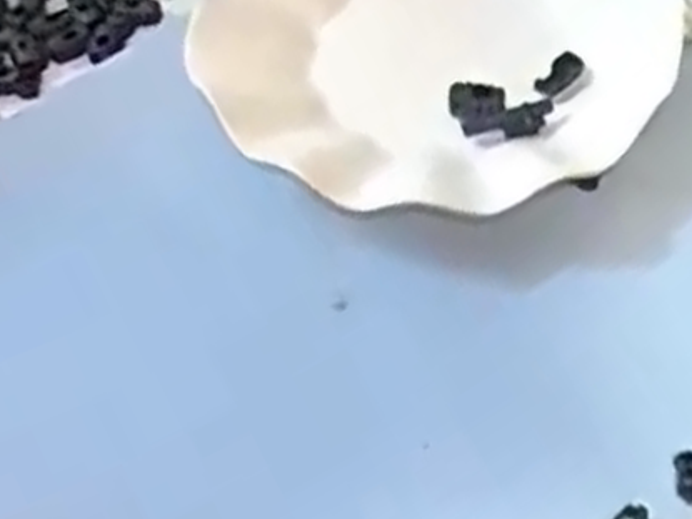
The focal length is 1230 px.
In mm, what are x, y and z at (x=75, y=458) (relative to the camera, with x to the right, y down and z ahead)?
(-99, 73, 473)

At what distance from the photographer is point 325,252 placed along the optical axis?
44.0 centimetres

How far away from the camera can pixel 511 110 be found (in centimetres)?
46.0

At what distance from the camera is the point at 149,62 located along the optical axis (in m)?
0.488

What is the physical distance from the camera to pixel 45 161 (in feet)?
1.607

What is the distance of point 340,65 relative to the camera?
511 mm

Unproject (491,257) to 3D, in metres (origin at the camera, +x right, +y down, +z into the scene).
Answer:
(0.051, -0.001, 0.432)

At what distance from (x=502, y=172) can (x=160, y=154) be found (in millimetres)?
130

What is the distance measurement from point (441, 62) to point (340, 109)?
0.147 feet

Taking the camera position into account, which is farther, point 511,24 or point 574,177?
point 511,24

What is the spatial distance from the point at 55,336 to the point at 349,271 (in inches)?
4.59

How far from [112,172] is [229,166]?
0.156 feet

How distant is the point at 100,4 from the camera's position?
662 millimetres

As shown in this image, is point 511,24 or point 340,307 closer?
point 340,307

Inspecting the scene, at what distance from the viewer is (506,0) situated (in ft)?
1.640

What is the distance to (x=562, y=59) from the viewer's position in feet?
1.556

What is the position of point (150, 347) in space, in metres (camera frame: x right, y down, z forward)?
(-0.072, 0.033, 0.473)

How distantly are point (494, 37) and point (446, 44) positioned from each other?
2.0 centimetres

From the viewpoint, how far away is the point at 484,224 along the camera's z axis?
43.5cm

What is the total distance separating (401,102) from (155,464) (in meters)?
0.166
